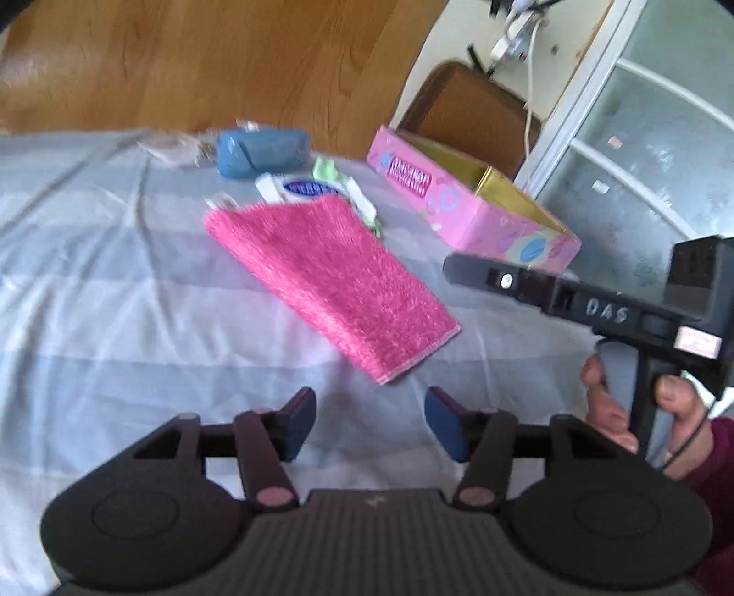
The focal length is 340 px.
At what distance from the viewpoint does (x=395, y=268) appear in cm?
26.8

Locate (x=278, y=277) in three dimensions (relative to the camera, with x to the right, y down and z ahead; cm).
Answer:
(-6.0, -2.3, 20.4)

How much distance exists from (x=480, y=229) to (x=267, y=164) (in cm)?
24.5

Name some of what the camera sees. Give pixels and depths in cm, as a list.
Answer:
- striped bed sheet (91, 284): 15.2 cm
- brown chair (468, 115): 57.1 cm
- fluffy pink towel (330, 279): 22.4 cm

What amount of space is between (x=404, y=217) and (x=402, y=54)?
1.076 ft

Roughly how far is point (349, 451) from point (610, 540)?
136 mm

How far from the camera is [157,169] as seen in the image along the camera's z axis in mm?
268

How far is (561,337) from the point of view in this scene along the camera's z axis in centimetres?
35.9

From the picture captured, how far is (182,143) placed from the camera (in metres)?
0.328

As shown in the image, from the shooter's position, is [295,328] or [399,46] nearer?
[295,328]

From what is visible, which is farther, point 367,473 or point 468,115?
point 468,115

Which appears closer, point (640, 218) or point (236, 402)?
point (236, 402)

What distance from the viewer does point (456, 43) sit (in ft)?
1.534

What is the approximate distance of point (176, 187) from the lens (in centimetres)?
25.8

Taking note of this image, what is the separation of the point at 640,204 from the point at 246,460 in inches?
30.05

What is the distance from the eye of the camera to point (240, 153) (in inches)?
11.24

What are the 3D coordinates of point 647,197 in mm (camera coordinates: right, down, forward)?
(544, -234, 495)

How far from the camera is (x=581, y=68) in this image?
1.769 ft
